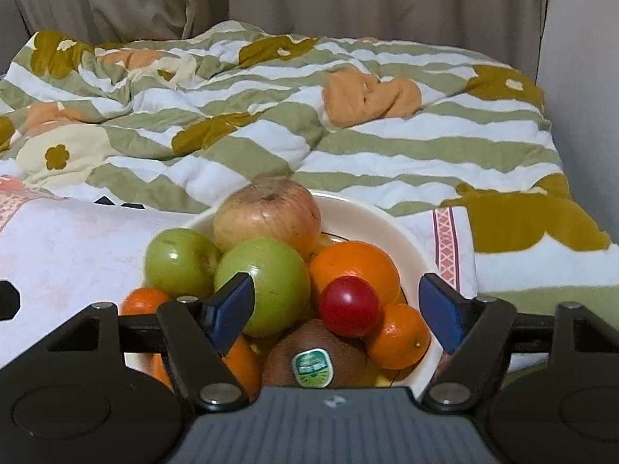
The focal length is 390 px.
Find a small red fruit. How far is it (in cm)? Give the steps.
Location: (349, 306)
Opposite edges: (349, 275), (349, 337)
Span in the image = 337 − 275 = 62 px
Physical span ≈ 3.2 cm
Depth = focal length × physical span / span in the image = 390 × 3.2 / 62 = 20.1 cm
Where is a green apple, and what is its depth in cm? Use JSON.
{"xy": [280, 275], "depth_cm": 19.9}
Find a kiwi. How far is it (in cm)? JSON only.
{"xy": [312, 358], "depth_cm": 18.2}
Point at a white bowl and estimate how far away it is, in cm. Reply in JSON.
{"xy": [347, 218], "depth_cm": 29.3}
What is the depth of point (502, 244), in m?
0.415
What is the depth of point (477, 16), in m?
1.204
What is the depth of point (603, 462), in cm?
3.3
